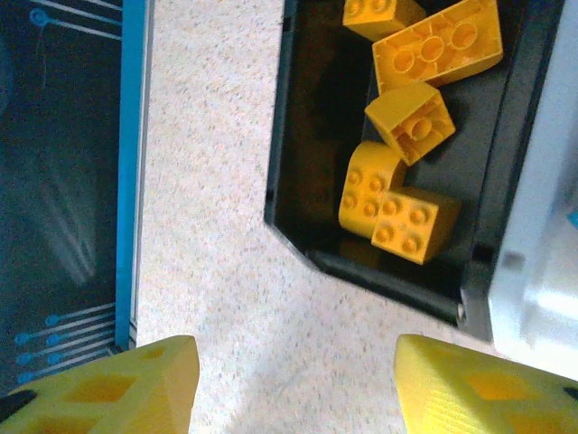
Prompt: Estimate how far from the lens the spot at x=512, y=344 is.
A: 32.6 cm
B: 69.1 cm
C: 146.2 cm
D: 15.4 cm
Response: D

Prompt: I want to know how far the spot at x=512, y=344 is from the spot at x=231, y=23.
A: 23.3 cm
B: 45.9 cm
C: 64.5 cm
D: 32.7 cm
Response: D

Prompt: does the spot at x=473, y=91 sit closer to the lens than the spot at x=231, y=23 does
A: No
B: Yes
Response: B

Prompt: Compared to the spot at x=242, y=313, how much farther from the lens is the spot at x=153, y=190?
A: 4.6 cm
B: 2.1 cm
C: 10.1 cm
Response: C

